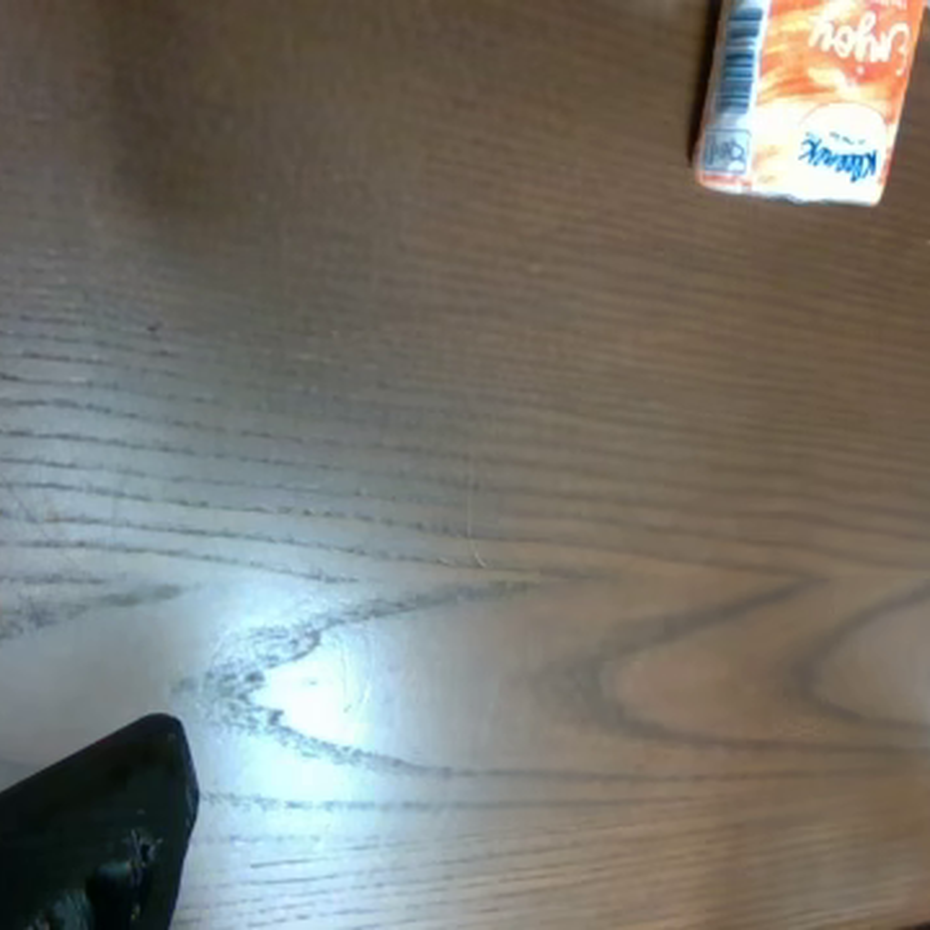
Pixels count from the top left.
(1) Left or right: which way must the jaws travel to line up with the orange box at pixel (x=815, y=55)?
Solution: right
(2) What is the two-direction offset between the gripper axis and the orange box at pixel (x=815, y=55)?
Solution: right by 0.06m, up by 0.07m
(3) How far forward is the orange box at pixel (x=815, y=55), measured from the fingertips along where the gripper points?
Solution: 0.18m
